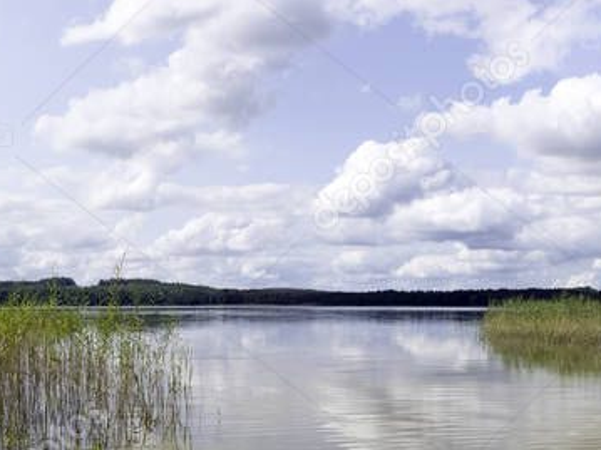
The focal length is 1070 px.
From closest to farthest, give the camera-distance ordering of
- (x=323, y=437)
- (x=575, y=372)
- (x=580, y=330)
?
(x=323, y=437), (x=575, y=372), (x=580, y=330)

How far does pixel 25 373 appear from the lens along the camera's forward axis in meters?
16.5

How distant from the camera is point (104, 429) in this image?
14.5 metres

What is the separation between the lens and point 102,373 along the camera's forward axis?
55.8ft

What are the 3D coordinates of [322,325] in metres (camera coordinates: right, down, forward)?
(1.36, 6.19, 65.86)

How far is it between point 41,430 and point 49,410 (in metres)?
1.13

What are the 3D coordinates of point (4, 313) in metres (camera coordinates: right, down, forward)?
(-4.88, 1.46, 17.78)

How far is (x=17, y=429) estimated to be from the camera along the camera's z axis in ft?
45.1

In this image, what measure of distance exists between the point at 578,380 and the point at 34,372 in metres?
12.2

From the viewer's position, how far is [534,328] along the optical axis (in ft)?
128

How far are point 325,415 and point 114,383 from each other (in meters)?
3.44

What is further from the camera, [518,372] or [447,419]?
[518,372]

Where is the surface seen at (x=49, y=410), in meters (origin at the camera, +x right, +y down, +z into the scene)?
(-3.59, 2.66, 15.42)

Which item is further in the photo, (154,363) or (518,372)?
(518,372)

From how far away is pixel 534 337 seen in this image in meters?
38.9

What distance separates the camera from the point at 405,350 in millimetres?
36816

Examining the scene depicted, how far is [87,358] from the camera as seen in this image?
690 inches

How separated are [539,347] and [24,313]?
72.3ft

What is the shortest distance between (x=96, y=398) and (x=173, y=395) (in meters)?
1.75

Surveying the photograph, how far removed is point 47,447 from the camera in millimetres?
13174

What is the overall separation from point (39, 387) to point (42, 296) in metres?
4.34

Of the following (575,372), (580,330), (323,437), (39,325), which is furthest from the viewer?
(580,330)
